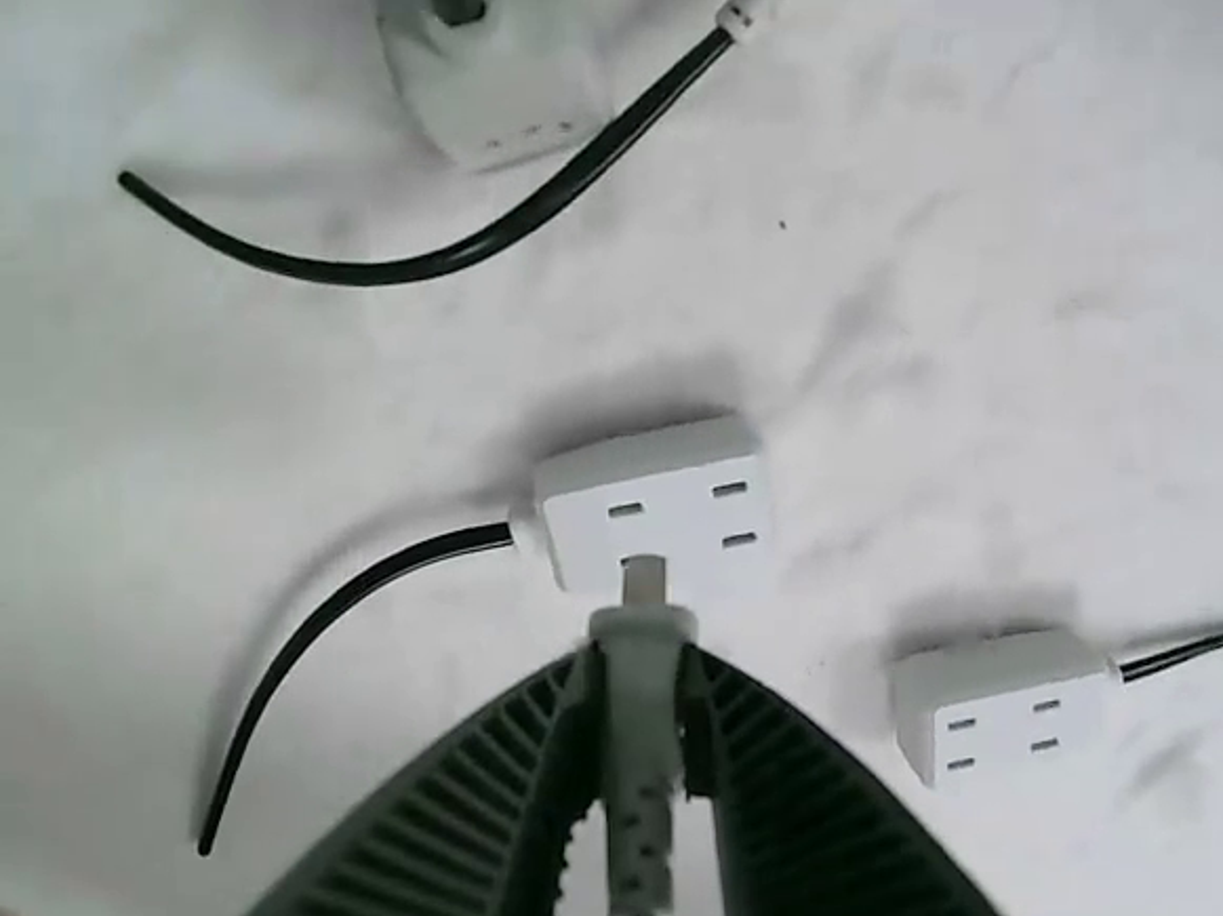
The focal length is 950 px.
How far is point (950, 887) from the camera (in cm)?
8.8
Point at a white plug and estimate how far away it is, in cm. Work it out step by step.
Pixel: (994, 706)
Edges: (992, 640), (1022, 770)
Apparent size = √((1022 − 992)² + (770 − 640)²) = 133 px
Physical size ≈ 3.2 cm
Distance = focal length × physical size / apparent size = 950 × 3.2 / 133 = 22.9 cm
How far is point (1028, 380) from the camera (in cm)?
20.6
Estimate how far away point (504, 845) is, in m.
0.094
